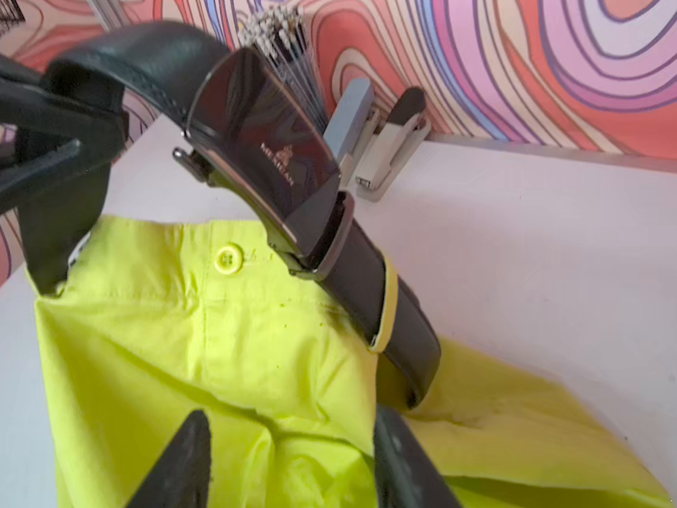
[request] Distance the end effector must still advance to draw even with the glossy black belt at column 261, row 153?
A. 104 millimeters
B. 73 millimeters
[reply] B.
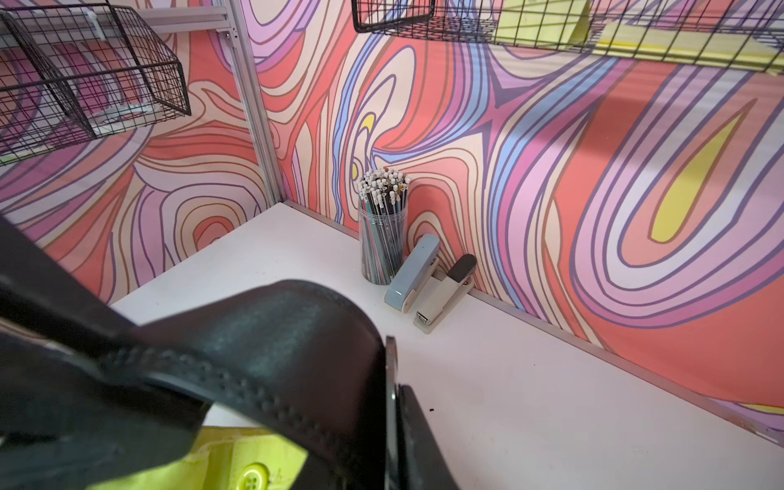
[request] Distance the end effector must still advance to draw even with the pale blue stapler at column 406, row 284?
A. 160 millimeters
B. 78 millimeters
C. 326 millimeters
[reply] C.
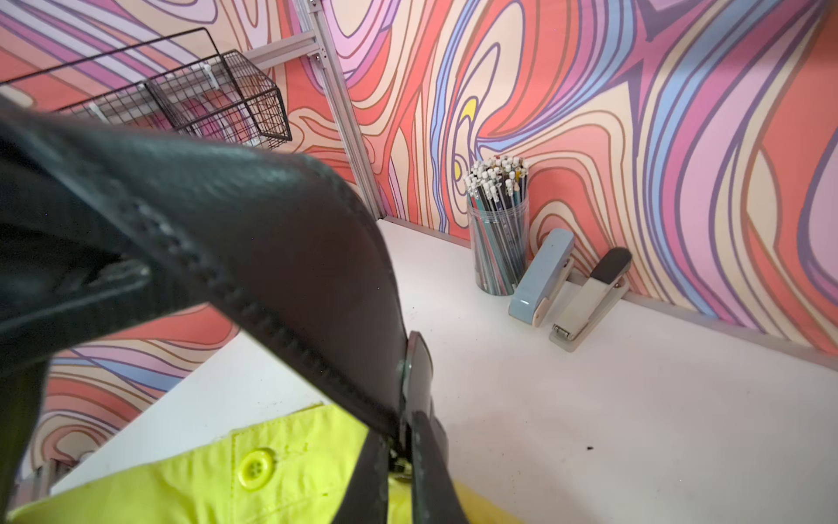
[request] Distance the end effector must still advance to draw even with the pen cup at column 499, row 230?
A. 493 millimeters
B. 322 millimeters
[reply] B.
